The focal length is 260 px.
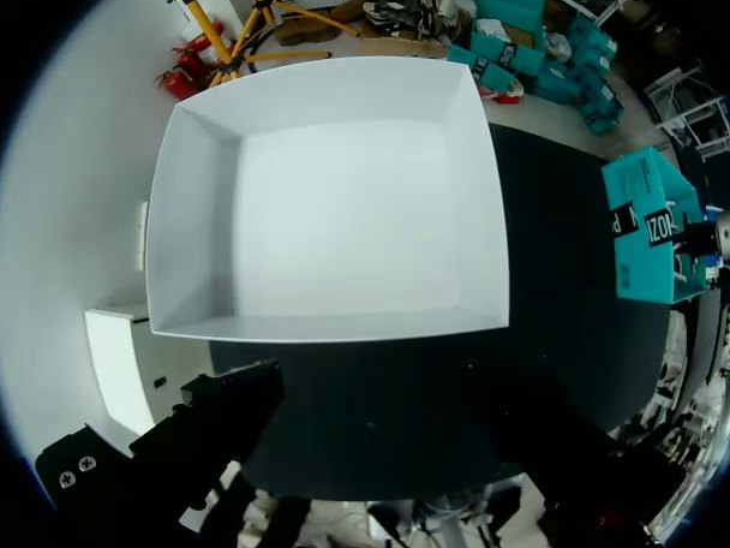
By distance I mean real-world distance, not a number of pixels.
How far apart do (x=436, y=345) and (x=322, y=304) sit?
0.172 metres

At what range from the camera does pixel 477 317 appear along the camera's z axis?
25.1 cm

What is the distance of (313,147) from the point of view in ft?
1.123

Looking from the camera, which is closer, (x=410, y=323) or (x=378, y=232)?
(x=410, y=323)

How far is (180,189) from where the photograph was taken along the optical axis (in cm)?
26.1

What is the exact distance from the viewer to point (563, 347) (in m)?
0.337

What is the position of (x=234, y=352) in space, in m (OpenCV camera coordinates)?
(-0.207, 0.124, 0.351)

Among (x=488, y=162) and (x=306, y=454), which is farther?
(x=306, y=454)

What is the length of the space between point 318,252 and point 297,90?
0.736 ft

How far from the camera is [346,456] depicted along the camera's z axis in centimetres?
34.7

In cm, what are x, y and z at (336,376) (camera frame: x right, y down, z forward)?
(-4.2, 14.9, 34.7)

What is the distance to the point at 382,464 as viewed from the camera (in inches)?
13.61

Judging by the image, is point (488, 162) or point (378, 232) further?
point (378, 232)

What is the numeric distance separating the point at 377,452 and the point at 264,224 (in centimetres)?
40.4

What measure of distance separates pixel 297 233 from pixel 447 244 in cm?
21.0

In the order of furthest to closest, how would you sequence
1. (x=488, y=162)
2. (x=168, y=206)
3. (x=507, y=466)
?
(x=507, y=466)
(x=168, y=206)
(x=488, y=162)

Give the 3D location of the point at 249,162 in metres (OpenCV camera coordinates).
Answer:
(-0.184, -0.176, 0.345)

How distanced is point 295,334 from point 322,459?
282mm

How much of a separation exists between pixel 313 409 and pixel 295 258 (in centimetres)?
23.0

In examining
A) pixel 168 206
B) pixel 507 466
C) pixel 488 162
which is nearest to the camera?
pixel 488 162

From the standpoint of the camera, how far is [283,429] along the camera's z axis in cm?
35.0

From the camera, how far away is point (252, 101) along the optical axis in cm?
25.7

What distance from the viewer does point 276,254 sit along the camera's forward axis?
346 mm
